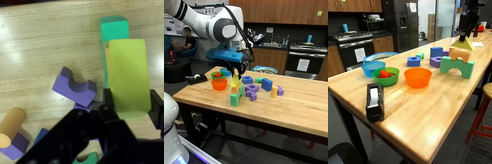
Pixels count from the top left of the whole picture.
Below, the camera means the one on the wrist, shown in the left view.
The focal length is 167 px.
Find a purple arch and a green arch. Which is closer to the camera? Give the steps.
Purple arch: pixel (75, 87), depth ≈ 32.5 cm
Green arch: pixel (114, 29), depth ≈ 22.2 cm
Depths: 22.2 < 32.5
Closer to the camera: green arch
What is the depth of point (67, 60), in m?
0.32
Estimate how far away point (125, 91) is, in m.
0.16
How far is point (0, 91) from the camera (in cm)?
34.8
